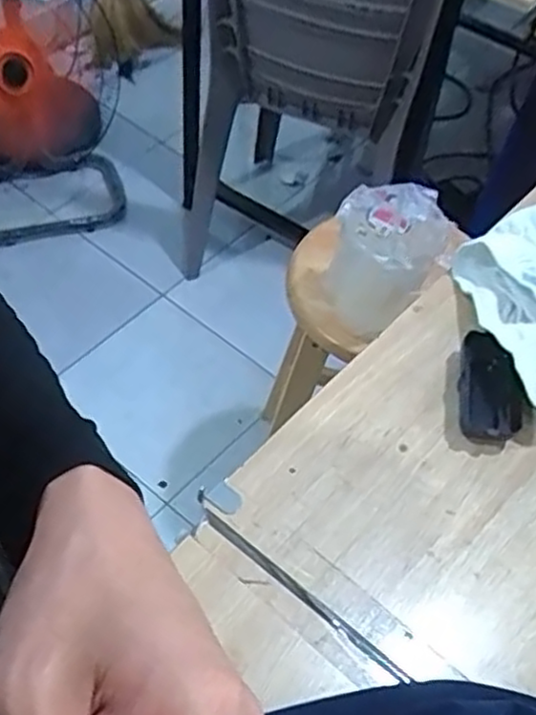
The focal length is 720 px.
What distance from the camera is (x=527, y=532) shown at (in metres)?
0.59

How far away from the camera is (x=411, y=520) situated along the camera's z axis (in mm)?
590

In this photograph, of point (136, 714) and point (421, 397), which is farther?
point (421, 397)

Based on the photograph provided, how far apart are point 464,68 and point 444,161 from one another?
0.40 metres

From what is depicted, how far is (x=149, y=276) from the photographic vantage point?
1948 millimetres

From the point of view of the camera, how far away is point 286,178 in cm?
227.0

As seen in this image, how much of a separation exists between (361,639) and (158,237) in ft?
5.46

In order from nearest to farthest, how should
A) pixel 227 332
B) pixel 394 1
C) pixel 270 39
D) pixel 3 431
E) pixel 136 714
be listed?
pixel 136 714 → pixel 3 431 → pixel 394 1 → pixel 270 39 → pixel 227 332

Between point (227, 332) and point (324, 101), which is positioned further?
point (227, 332)

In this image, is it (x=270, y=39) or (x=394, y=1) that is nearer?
(x=394, y=1)

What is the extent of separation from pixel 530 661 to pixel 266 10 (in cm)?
126.5

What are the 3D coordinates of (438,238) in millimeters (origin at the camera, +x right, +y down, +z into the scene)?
(197, -131, 903)

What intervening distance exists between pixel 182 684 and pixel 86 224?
198.6cm

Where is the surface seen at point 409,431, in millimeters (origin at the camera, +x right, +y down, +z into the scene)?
(124, 69, 644)

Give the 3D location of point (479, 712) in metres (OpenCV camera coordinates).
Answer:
(0.147, 0.247, 0.476)

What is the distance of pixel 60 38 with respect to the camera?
2.35 m

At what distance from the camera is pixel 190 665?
196 millimetres

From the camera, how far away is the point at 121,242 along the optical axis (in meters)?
2.04

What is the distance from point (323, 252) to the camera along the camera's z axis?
109.9cm

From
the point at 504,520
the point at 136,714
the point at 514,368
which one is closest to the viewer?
the point at 136,714

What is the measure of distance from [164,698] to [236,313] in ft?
5.53

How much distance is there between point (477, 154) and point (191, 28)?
45.83 inches

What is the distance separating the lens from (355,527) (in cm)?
58.0
